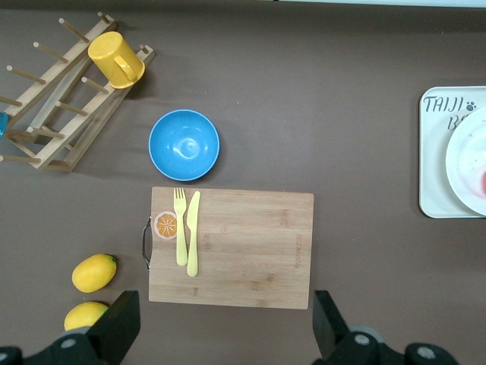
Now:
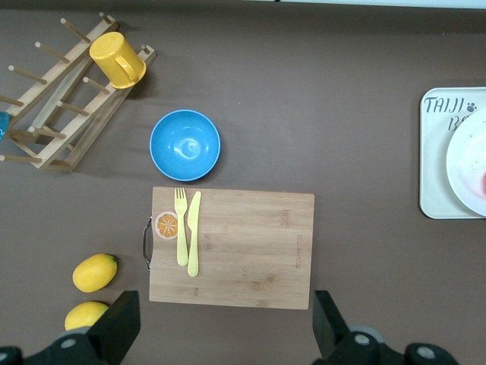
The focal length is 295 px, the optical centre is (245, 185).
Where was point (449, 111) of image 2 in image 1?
[448, 110]
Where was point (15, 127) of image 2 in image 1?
[14, 127]
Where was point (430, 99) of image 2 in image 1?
[429, 99]
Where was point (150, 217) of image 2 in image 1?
[149, 217]
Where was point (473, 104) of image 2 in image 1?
[472, 103]
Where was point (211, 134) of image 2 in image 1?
[210, 134]
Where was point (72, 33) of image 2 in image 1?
[70, 33]
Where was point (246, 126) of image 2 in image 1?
[245, 126]
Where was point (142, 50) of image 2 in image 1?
[141, 50]
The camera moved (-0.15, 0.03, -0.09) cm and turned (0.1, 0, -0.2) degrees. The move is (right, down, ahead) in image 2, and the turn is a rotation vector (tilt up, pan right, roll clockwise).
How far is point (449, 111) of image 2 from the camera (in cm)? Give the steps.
Match in image 1: (448, 110)
Lens distortion: small
With the camera's turn undone = (448, 110) rotated by (-0.1, 0, 0.2) degrees = (448, 111)
Shift in x = 448 - 449 = -1 px, too small to triangulate
Estimated depth ~ 59.1 cm
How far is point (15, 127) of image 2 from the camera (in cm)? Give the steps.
Match in image 1: (14, 127)
Lens distortion: small
With the camera's turn undone = (14, 127) rotated by (-0.1, 0, 0.2) degrees = (14, 127)
Shift in x = 14 - 15 = -1 px, too small to triangulate
Estimated depth ~ 60.7 cm
